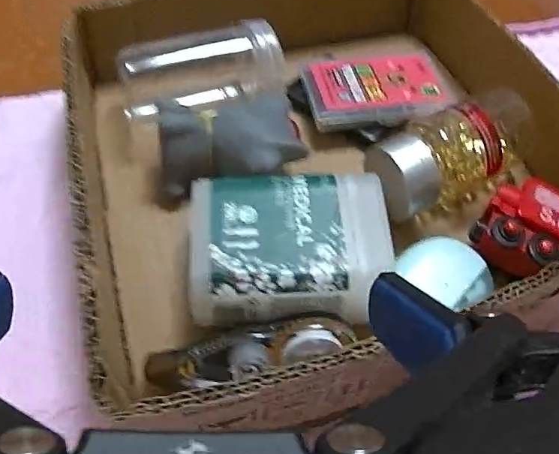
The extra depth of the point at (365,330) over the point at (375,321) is 8.6 centimeters.
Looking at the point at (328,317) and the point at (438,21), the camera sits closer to the point at (328,317).
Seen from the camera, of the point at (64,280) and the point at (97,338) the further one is the point at (64,280).
